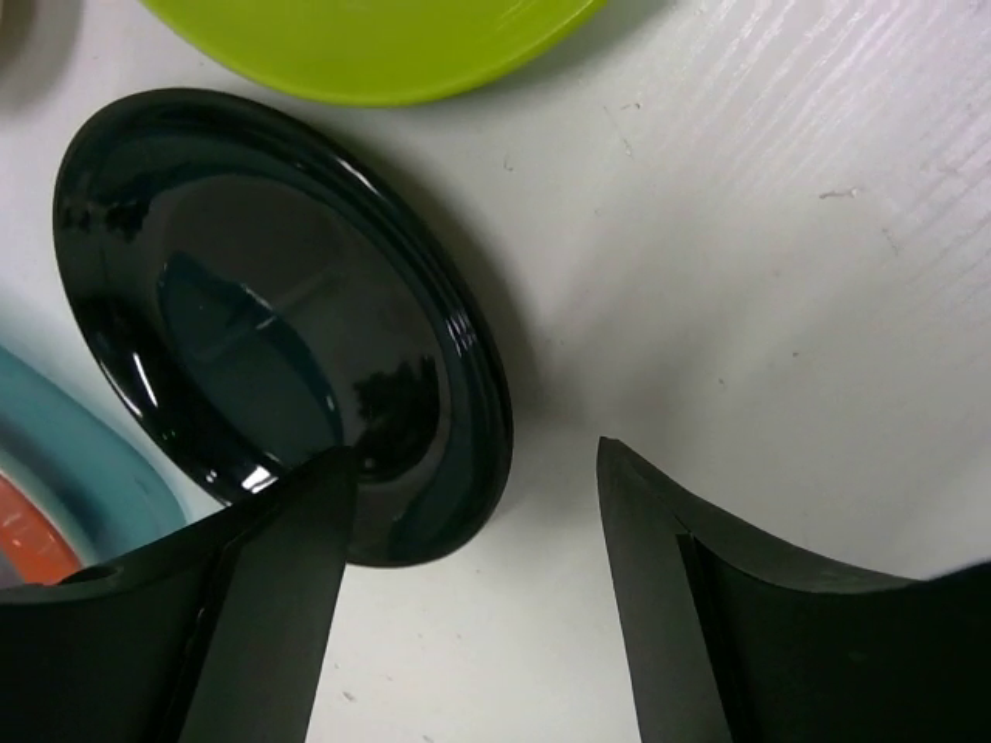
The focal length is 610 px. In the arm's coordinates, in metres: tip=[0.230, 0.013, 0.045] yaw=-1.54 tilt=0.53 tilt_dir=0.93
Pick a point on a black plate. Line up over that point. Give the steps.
Black plate: at (270, 310)
Going straight down, the gripper lands at: (494, 432)
Error right in the image ≈ -0.071 m
Error up in the image ≈ 0.020 m
Image right, in the arm's axes = (cos(yaw), sin(yaw)) = (cos(-1.54), sin(-1.54)) = (0.031, -1.000)
Image up, in the arm's axes = (-sin(yaw), cos(yaw)) = (1.000, 0.031)
Move = error right × image right + error up × image up = -0.071 × (0.031, -1.000) + 0.020 × (1.000, 0.031) = (0.018, 0.072) m
Goal = tip + move = (0.230, 0.013) + (0.018, 0.072) = (0.248, 0.085) m
Length of the move = √(0.018² + 0.072²) = 0.074 m
Already lined up (within 0.02 m)? 0.074 ≥ 0.02, so no
